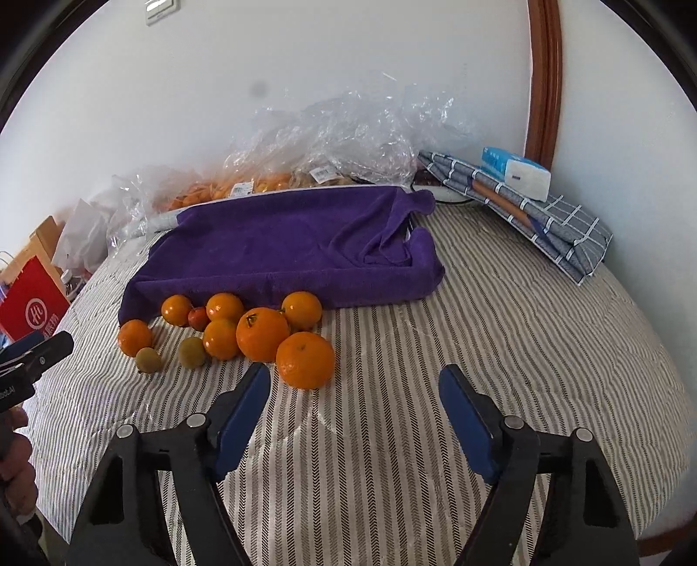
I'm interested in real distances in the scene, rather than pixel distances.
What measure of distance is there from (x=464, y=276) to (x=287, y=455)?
233 mm

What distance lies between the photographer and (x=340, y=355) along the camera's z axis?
0.204 meters

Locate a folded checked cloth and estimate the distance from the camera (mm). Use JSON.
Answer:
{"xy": [540, 218], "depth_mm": 260}

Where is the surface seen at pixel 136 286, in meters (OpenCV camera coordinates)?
(-0.240, -0.010, 0.228)

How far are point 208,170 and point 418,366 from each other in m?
0.566

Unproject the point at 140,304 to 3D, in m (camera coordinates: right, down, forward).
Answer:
(-0.237, 0.009, 0.233)

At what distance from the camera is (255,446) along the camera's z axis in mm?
150

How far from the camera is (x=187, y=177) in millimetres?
439

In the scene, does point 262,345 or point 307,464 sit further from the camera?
point 262,345

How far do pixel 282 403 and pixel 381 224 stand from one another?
0.242 meters

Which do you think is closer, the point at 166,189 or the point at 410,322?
the point at 410,322

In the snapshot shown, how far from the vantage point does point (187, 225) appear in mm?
333

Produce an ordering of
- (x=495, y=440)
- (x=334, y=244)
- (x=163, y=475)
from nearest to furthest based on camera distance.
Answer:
(x=495, y=440), (x=163, y=475), (x=334, y=244)

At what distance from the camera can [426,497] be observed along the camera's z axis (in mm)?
121

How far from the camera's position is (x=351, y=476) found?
136 millimetres

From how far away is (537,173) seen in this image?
0.323 metres

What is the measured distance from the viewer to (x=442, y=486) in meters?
0.125

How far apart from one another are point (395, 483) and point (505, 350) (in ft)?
0.449

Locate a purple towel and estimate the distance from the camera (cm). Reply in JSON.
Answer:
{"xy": [283, 248], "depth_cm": 31.5}
